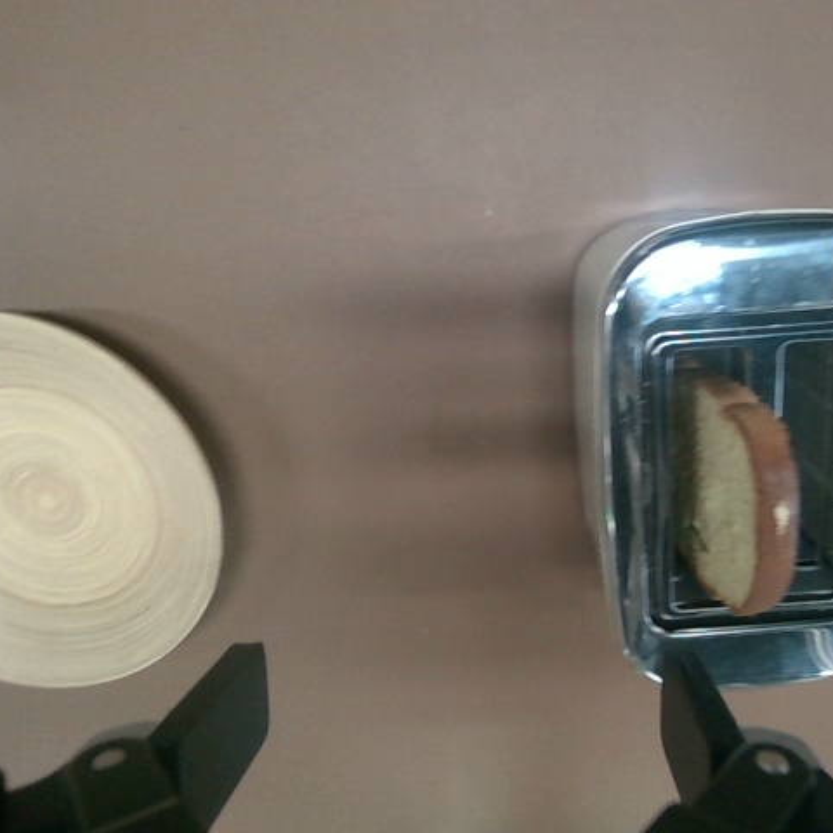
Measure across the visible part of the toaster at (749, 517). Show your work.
Real size ~ 24.5 cm
Edge pixels: (749, 212), (749, 684)
Apparent size = 684 - 212 = 472 px
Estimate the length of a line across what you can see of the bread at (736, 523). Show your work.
Real size ~ 10.6 cm
Edge pixels: (736, 384), (736, 613)
Apparent size = 613 - 384 = 229 px
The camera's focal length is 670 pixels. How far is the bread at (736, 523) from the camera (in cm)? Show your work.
Distance from the camera = focal length * real size / apparent size = 670 * 10.6 / 229 = 31.0 cm
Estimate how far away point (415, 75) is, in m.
0.443
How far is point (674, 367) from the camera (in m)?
0.333
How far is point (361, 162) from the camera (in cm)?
45.8
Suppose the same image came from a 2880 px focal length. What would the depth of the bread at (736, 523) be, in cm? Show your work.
Distance from the camera = focal length * real size / apparent size = 2880 * 10.6 / 229 = 133.3 cm
